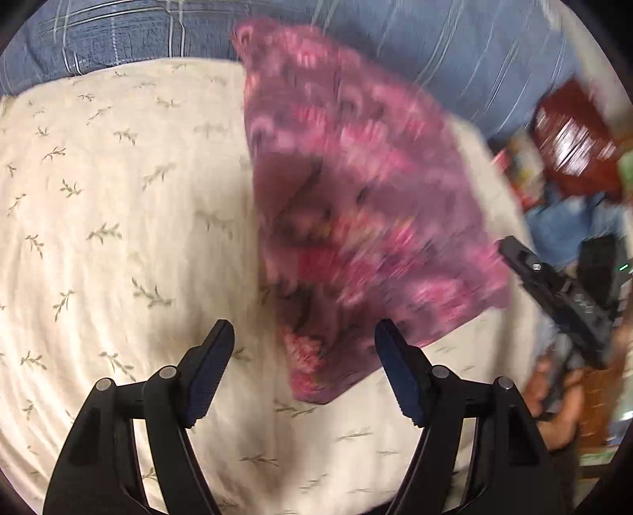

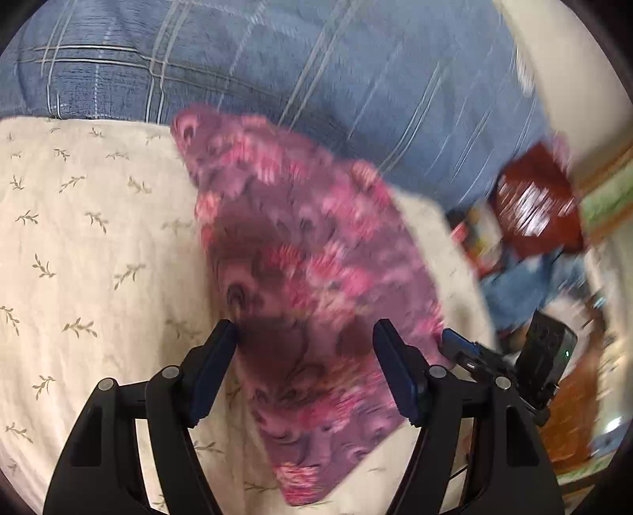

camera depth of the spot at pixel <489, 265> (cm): 42
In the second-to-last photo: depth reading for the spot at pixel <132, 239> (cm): 12
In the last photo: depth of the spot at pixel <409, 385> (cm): 7
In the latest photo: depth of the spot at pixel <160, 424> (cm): 5
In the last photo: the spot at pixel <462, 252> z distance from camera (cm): 44
